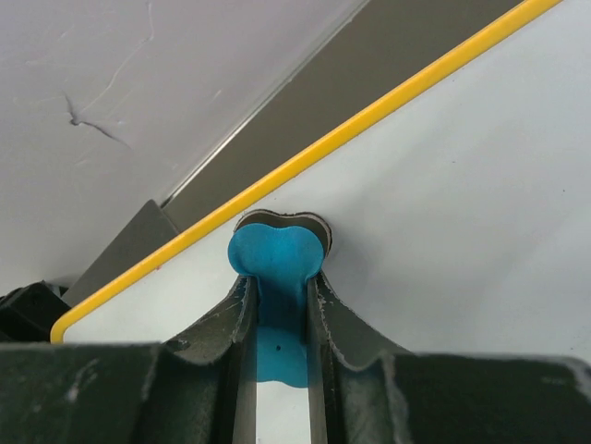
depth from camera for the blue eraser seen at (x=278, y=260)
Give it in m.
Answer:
0.13 m
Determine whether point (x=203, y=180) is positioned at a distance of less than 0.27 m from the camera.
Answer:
No
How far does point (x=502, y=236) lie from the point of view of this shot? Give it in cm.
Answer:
16 cm
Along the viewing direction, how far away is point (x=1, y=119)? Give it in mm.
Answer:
386 mm
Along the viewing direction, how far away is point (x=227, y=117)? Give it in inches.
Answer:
20 in
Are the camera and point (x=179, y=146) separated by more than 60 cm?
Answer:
No
